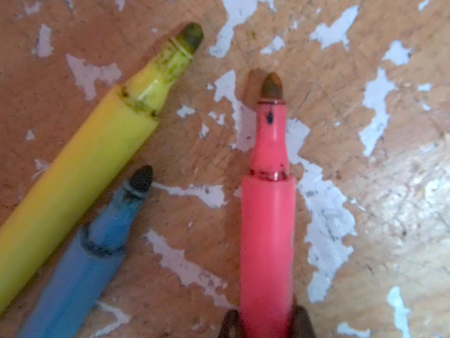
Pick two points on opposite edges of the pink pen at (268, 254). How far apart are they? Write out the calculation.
Actual size ≈ 1.4 cm
Endpoints: (241, 253), (293, 255)
Size in the image = √((293 − 241)² + (255 − 253)²) = 52 px
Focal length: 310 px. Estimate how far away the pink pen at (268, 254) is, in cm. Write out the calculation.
Depth = focal length × actual size ÷ size in the image = 310 × 1.4 ÷ 52 = 8.3 cm
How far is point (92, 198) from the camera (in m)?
0.091
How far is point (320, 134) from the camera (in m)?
0.091
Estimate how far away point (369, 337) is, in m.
0.097
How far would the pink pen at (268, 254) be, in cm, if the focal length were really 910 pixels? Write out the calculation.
Depth = focal length × actual size ÷ size in the image = 910 × 1.4 ÷ 52 = 24.5 cm
